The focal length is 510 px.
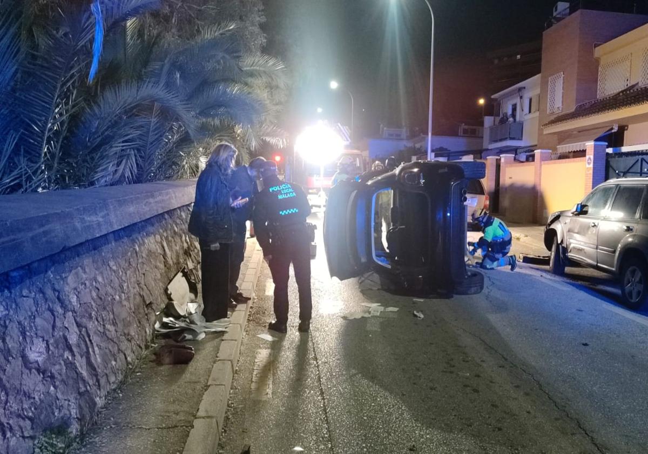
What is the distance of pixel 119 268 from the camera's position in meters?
4.43

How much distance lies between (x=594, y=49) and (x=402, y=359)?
72.4 ft

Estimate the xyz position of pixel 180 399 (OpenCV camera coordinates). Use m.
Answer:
(-1.13, 1.35, 4.00)

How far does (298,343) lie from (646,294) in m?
4.80

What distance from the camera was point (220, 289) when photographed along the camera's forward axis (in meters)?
5.73

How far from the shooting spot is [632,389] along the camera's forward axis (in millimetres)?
4582

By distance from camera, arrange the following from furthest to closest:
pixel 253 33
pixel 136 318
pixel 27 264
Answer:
pixel 253 33
pixel 136 318
pixel 27 264

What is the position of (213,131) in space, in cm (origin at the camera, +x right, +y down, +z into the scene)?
(-230, -197, 1054)

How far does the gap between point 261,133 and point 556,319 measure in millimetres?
8131

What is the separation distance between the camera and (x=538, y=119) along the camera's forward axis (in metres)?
27.2

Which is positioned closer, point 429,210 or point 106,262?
point 106,262

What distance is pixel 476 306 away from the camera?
733 cm

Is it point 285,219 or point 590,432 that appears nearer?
point 590,432

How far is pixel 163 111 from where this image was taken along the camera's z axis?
7355 mm

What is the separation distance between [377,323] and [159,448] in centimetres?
370

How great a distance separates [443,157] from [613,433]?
31.5m

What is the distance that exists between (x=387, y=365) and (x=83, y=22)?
492 cm

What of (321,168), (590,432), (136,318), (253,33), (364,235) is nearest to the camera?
(590,432)

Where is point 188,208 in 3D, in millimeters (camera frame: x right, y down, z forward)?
(-2140, -294, 8016)

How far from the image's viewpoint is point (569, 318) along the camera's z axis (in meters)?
6.75

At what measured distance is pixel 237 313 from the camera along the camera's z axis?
6191 mm

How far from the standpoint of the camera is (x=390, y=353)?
5477mm
